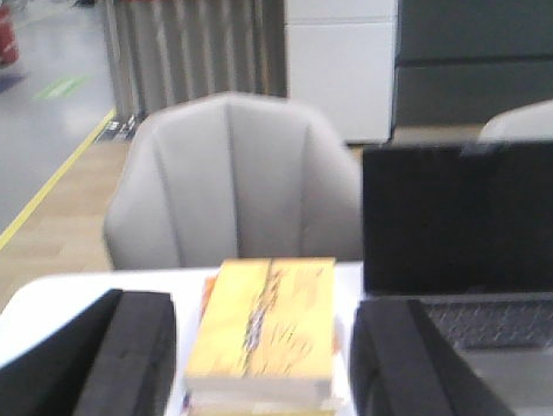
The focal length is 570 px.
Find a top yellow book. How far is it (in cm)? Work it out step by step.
Position in the image: (263, 347)
Opposite edges: (200, 326), (333, 330)
Size in pixels = √((333 - 200)² + (330 - 326)²) = 133 px
Actual size ≈ 14.6 cm
Distance = focal length × actual size / size in pixels = 570 × 14.6 / 133 = 62.6 cm
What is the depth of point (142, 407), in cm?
8.5
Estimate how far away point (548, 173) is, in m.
0.712
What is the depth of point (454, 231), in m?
0.733
